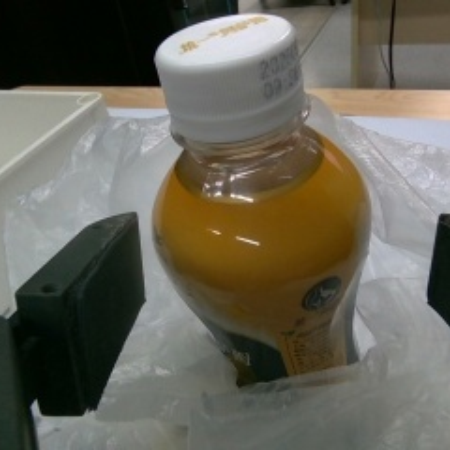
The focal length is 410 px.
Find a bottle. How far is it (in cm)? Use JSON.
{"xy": [259, 216], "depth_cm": 9.0}
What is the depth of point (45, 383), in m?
0.065
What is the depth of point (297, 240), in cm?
9.0
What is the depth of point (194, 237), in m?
0.095
